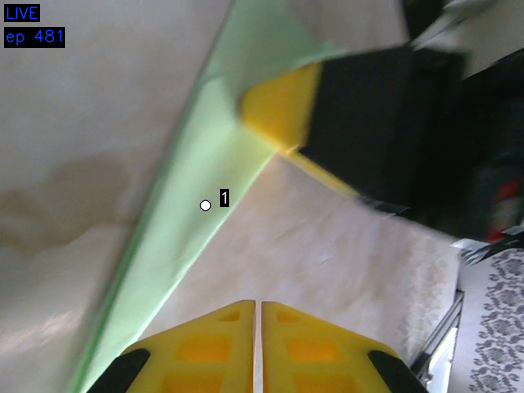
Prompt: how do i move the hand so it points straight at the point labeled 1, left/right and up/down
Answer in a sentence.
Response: Getting the TCP in line with the point labeled 1 takes 1 inch to the left and 0 inches up.

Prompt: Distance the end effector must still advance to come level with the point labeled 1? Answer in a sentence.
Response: Along where the gripper points, the separation between its tips and the point labeled 1 is 2 inches.

